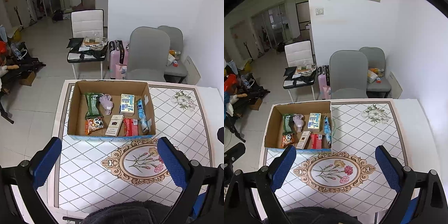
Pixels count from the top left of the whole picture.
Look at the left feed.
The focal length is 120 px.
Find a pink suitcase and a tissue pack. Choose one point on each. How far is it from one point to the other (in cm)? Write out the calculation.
Pink suitcase: at (118, 56), depth ≈ 120.0 cm
Tissue pack: at (127, 105), depth ≈ 53.6 cm
Offset across the image ≈ 50.3 cm
Depth offset = 120.0 - 53.6 = 66.4 cm
Distance = √(offset across the image² + depth offset²) = √(50.3² + 66.4²) = 83.3 cm
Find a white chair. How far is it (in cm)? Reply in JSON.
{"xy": [87, 28], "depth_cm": 126.0}
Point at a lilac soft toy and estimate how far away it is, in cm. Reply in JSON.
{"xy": [107, 103], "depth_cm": 55.3}
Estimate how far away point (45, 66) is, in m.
1.766
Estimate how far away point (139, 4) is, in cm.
90.5
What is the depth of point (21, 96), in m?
1.460
